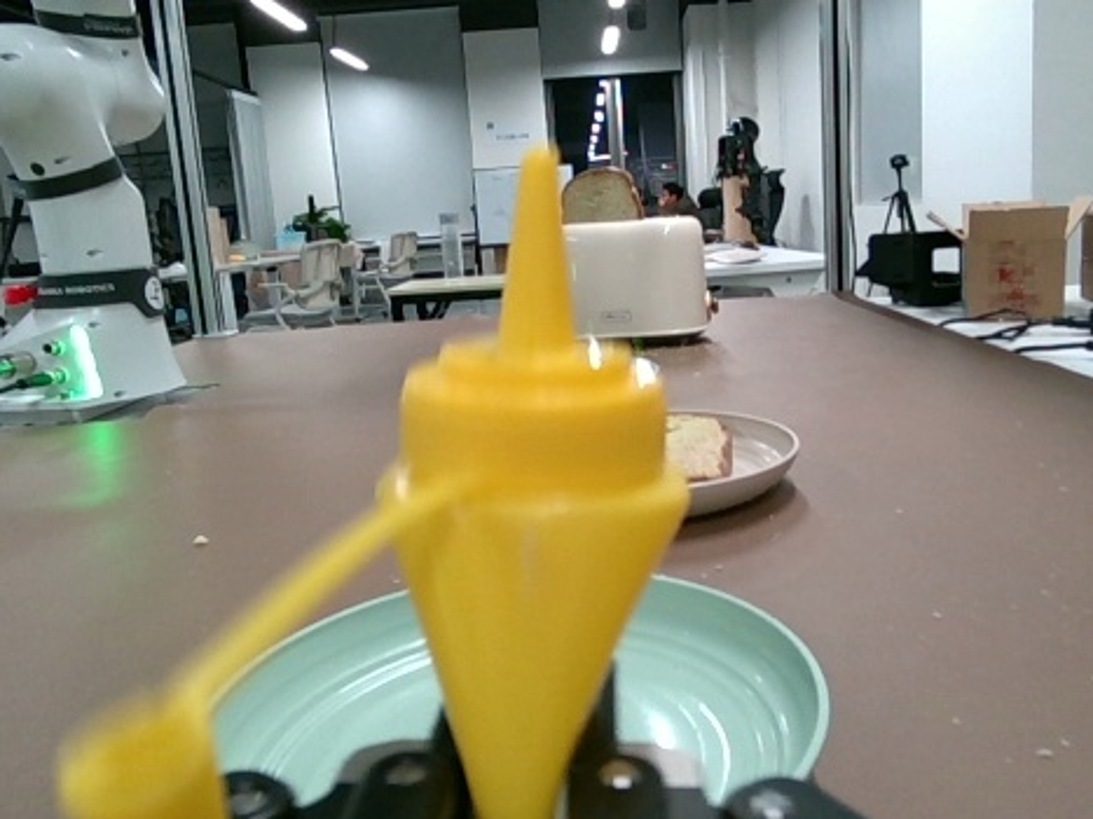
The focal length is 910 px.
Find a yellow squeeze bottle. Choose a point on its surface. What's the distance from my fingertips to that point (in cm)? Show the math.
Where the fingertips would meet: at (540, 708), depth ~ 16.4 cm
Yellow squeeze bottle: at (539, 422), depth ~ 11.5 cm
Ahead = object depth - fingertip depth = 11.5 - 16.4 = -4.9 cm
Right of the fingertips ~ 0.3 cm
Down from the fingertips ~ -5.4 cm
Total distance = sqrt(ahead**2 + right**2 + down**2) = sqrt((-4.9)**2 + 0.3**2 + (-5.4)**2) = 7.3 cm
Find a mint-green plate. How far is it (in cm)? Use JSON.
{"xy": [717, 684], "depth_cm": 31.9}
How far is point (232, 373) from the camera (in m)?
1.164
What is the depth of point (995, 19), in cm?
295.5
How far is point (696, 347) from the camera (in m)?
1.161
